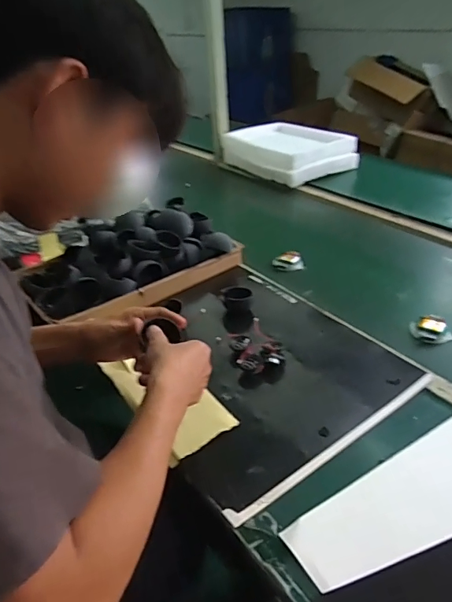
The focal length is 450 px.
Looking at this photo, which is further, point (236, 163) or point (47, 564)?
point (236, 163)

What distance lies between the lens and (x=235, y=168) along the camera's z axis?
162.8 centimetres

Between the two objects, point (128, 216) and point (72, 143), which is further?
point (128, 216)

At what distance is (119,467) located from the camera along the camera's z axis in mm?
384

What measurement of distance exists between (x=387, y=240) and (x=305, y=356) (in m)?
0.466

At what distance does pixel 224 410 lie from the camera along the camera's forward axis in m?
0.618

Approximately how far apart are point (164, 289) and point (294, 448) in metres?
0.409

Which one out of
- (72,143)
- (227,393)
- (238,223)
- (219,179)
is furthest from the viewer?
(219,179)

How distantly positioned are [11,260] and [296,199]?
813 millimetres

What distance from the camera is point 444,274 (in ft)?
3.056

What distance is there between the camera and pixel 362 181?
5.051 feet

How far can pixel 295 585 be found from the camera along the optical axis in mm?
434

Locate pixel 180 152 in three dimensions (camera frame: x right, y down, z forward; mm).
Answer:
(-180, -592, 1802)

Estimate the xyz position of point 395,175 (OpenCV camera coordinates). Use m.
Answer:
(0.544, -0.401, 1.454)

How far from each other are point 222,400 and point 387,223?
68.8 centimetres

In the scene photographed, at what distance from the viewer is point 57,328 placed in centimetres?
64.5

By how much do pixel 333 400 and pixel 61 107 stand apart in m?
0.512

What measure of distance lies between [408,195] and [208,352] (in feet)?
3.603

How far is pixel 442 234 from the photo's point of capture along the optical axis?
3.448 ft

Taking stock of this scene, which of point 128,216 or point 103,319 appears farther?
point 128,216

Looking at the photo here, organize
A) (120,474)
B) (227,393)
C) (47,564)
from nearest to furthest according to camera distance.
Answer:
1. (47,564)
2. (120,474)
3. (227,393)

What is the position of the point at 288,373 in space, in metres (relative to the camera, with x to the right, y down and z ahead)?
(0.100, 0.116, 0.717)

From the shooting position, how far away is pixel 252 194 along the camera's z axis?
1.531 metres
